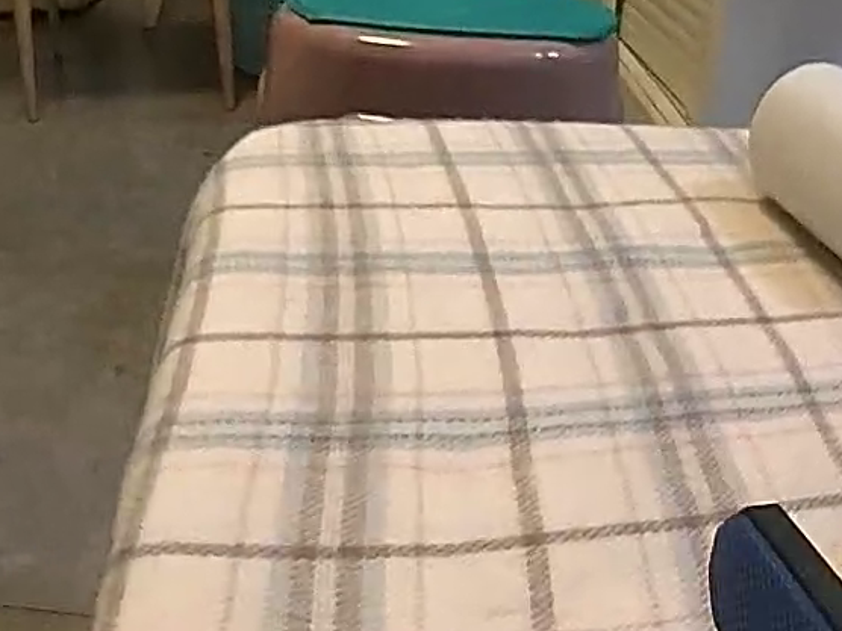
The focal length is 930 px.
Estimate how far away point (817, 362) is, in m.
0.28
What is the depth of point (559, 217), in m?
0.37
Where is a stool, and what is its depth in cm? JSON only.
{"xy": [356, 44], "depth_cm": 77.8}
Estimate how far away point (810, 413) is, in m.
0.26
